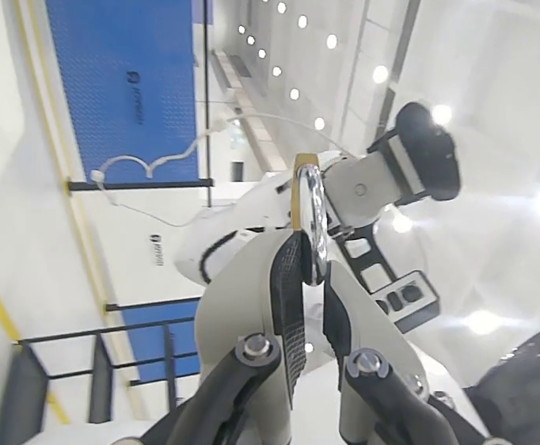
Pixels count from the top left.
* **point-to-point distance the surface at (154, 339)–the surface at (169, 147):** 3.0 meters
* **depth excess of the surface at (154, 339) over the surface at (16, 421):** 3.5 meters
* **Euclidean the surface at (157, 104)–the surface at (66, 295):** 1.8 meters
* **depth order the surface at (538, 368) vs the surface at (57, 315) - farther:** The surface at (57, 315)
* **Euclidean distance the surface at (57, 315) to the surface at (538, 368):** 3.3 meters
